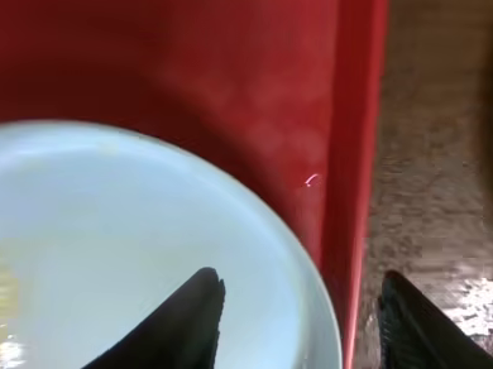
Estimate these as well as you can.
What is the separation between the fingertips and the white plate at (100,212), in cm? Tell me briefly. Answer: roughly 10.5 cm
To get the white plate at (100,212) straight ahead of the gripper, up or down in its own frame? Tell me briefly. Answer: Move down.
